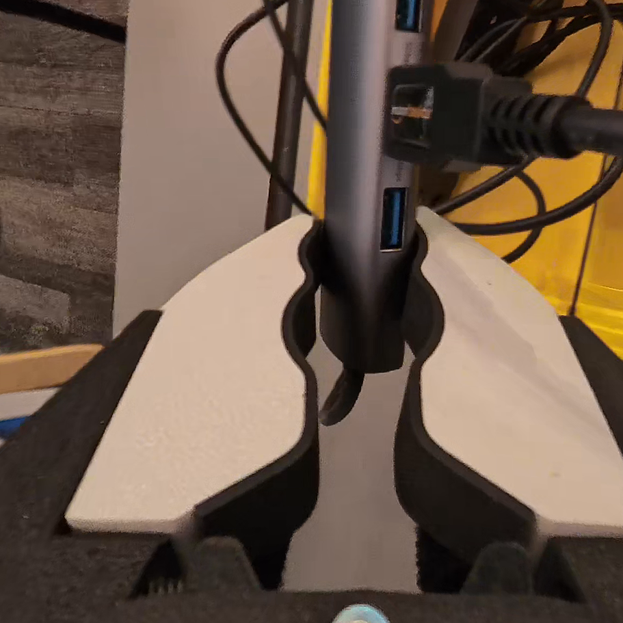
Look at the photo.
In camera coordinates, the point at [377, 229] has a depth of 10.7 centimeters.
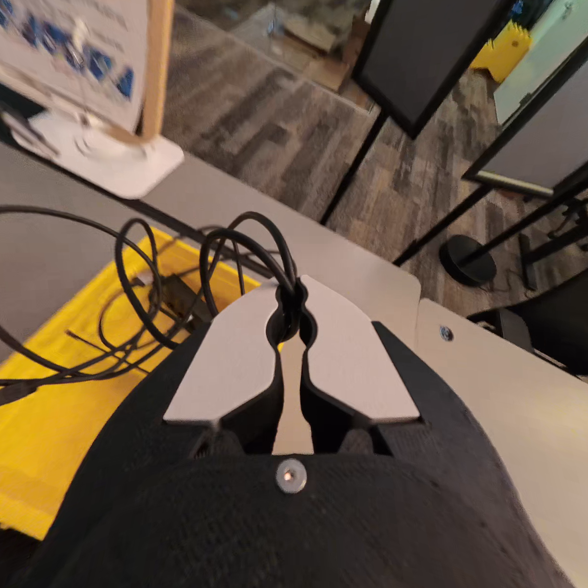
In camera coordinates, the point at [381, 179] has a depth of 192.7 centimeters.
